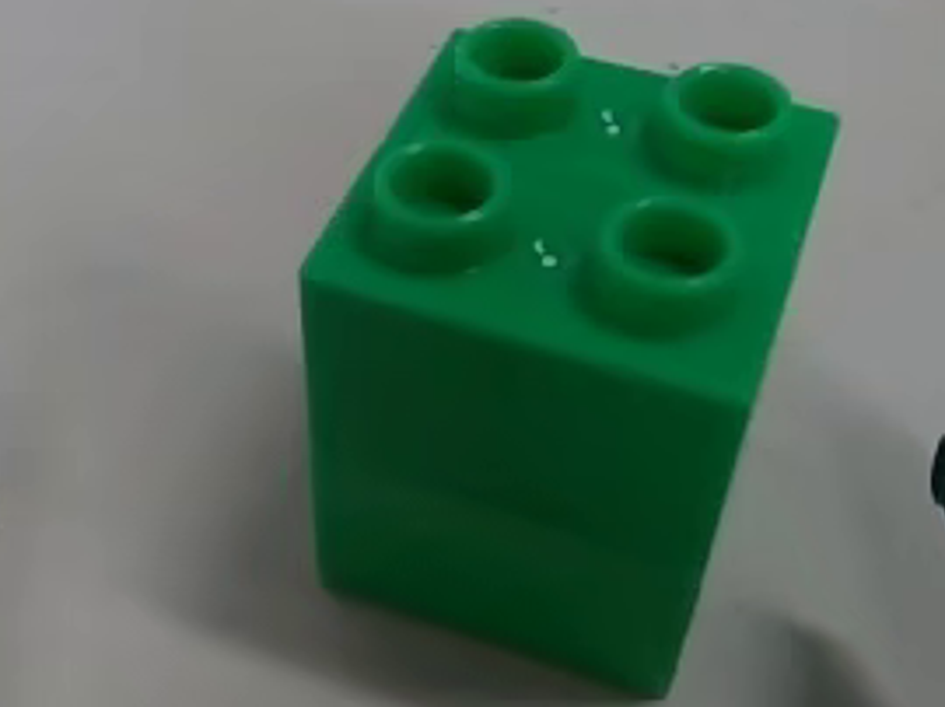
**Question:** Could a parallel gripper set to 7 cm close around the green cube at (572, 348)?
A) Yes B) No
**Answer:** A) Yes

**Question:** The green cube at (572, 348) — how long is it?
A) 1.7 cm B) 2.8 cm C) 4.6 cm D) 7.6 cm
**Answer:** C) 4.6 cm

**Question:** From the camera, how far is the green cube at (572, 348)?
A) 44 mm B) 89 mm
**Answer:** B) 89 mm

